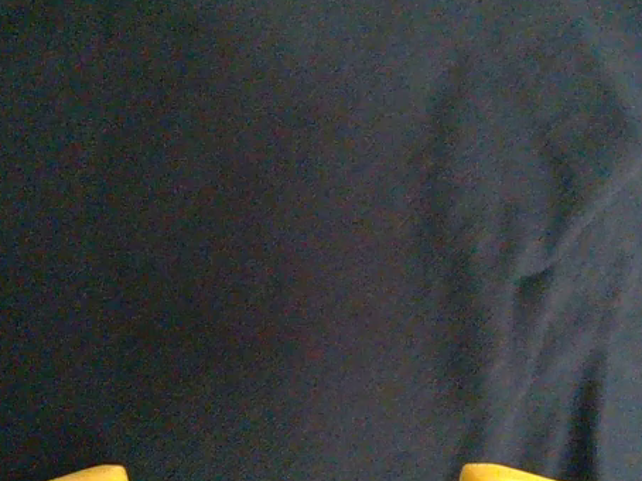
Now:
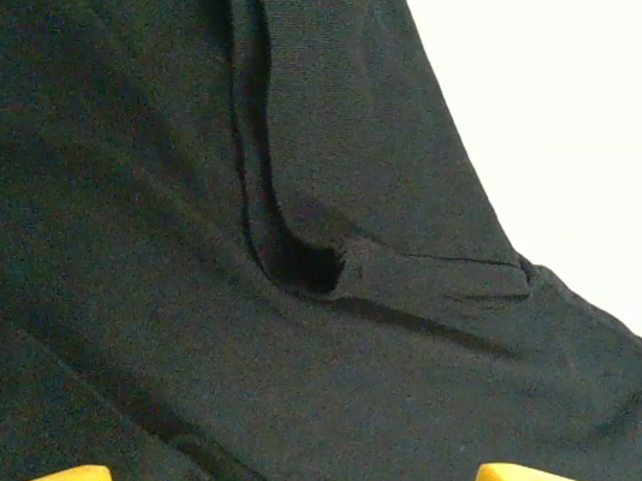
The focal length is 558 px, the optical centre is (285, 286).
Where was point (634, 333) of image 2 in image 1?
out of view
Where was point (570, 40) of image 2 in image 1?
out of view
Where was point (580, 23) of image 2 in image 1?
out of view
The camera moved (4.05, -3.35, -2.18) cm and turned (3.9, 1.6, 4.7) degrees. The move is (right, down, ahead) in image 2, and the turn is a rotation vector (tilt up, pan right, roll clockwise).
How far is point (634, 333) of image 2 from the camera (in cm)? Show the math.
In image 1: out of view, so can't triangulate
Depth by eye ≈ 33.2 cm
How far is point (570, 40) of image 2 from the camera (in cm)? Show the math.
In image 1: out of view, so can't triangulate
Depth by eye ≈ 30.9 cm
